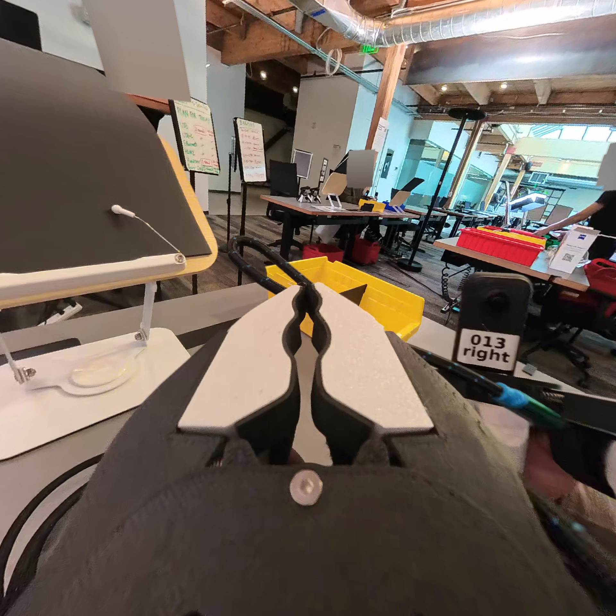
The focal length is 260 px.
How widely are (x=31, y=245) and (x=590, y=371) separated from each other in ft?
10.507

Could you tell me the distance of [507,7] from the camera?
8.279ft

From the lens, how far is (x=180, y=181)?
392 mm

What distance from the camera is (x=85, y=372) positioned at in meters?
0.354

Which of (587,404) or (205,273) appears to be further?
(205,273)

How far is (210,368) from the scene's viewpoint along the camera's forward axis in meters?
0.079

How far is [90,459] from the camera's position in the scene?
0.818 feet

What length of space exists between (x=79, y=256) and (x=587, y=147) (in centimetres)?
796.3

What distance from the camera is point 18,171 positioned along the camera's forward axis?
0.265m

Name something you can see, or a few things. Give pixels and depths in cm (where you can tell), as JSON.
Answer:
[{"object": "yellow bin", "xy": [376, 293], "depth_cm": 61.9}, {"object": "white stand", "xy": [83, 383], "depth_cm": 33.8}, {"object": "black braided HDMI cable", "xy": [262, 277]}]

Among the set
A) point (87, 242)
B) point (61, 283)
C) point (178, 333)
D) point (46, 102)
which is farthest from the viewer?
point (178, 333)

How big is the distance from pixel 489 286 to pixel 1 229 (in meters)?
0.433

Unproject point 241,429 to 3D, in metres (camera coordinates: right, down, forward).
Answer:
(-0.016, 0.030, 0.063)

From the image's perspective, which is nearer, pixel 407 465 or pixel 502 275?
pixel 407 465

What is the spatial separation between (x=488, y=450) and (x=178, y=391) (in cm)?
7.9

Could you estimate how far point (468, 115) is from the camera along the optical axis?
9.600 feet

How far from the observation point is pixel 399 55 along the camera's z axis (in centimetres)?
365.8

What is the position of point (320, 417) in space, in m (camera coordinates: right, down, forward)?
(0.004, 0.032, 0.075)
